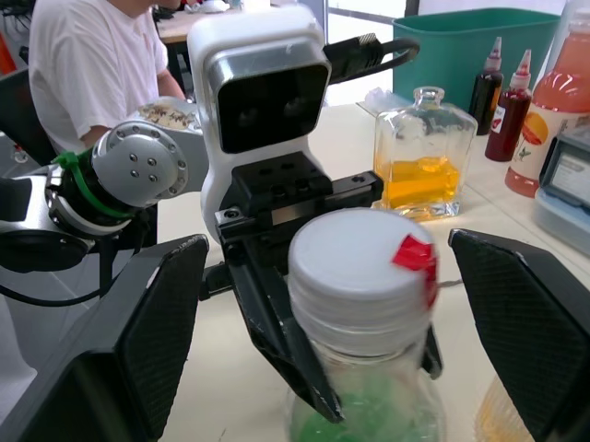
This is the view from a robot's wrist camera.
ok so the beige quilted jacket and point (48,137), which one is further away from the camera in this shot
Not in frame
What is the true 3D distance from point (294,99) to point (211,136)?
Roughly 39 mm
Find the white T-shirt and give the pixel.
(97,60)
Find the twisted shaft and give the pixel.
Twisted shaft not visible
